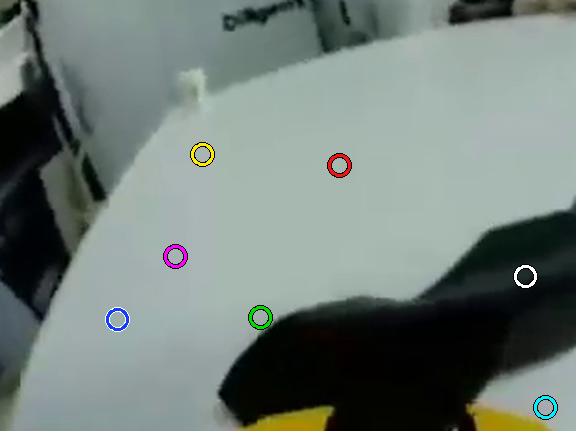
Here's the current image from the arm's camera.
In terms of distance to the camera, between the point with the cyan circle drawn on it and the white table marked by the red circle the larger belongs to the white table marked by the red circle.
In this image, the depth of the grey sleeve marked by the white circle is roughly 0.148 m.
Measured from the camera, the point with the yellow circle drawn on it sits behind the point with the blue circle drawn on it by 0.244 m.
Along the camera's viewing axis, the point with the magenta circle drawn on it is 0.296 m out.
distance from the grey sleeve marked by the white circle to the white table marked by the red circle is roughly 0.202 m
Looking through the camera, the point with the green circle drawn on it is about 0.205 m away.
